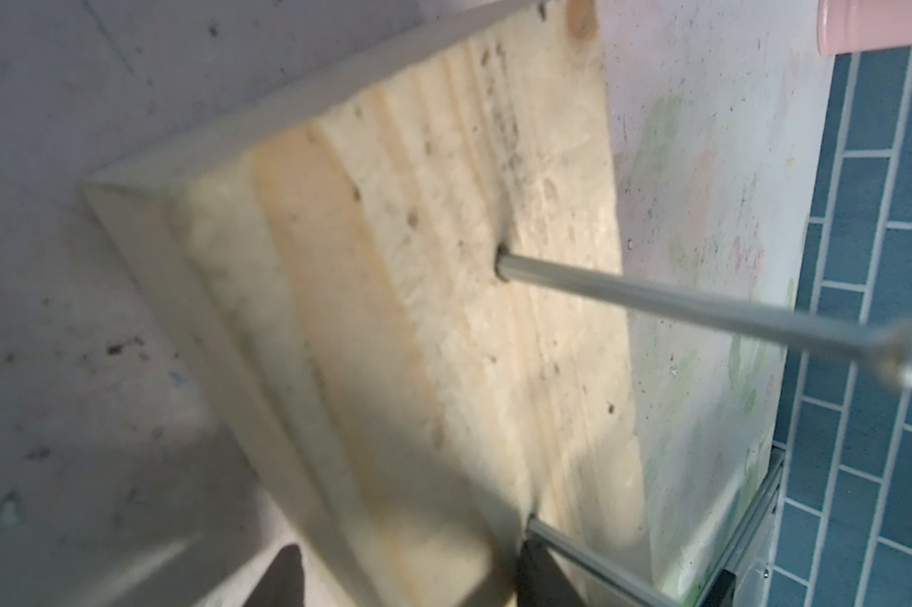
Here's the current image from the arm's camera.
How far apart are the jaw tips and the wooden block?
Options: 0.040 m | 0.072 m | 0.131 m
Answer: 0.040 m
